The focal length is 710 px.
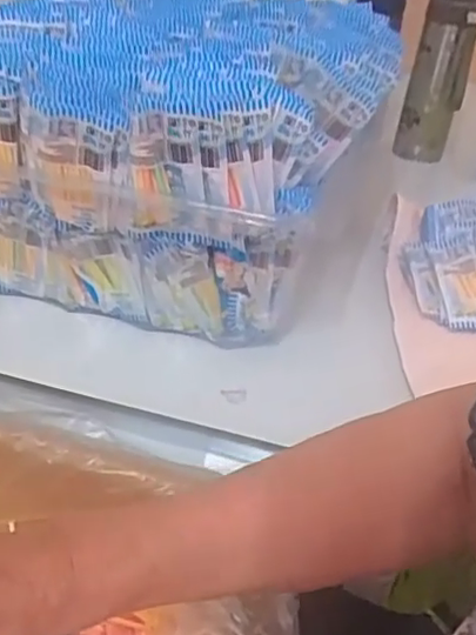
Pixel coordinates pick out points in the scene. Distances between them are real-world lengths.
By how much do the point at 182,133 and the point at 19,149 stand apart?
13.1 centimetres

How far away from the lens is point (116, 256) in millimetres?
554

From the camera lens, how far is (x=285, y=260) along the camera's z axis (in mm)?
536

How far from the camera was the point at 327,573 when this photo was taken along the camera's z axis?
12.63 inches

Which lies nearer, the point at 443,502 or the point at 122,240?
the point at 443,502

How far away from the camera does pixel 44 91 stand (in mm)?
483

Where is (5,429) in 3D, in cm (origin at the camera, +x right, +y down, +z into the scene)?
(-15.3, 7.4, 45.2)

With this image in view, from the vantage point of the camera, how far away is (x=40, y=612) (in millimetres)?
253

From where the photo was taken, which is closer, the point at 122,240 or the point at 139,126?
the point at 139,126

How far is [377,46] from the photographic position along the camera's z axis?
2.322 feet

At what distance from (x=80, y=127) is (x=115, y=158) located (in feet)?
0.10

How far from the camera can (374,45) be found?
70.6 cm

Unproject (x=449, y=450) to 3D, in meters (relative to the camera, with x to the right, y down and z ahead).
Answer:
(0.096, 0.061, 0.323)

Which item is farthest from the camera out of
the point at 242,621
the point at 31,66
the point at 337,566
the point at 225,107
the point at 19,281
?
the point at 19,281

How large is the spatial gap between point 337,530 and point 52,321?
0.35m

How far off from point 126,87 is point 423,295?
1.088 feet

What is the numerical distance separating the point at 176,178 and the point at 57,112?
9.2 centimetres

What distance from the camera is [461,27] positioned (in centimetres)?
91.6

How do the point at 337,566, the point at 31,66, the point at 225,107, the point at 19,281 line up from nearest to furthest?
the point at 337,566 → the point at 225,107 → the point at 31,66 → the point at 19,281

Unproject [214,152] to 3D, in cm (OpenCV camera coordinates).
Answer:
(-1.6, -11.1, 48.2)

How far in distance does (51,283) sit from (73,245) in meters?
0.05

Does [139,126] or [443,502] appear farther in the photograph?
[139,126]

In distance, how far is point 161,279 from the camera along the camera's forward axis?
1.838ft
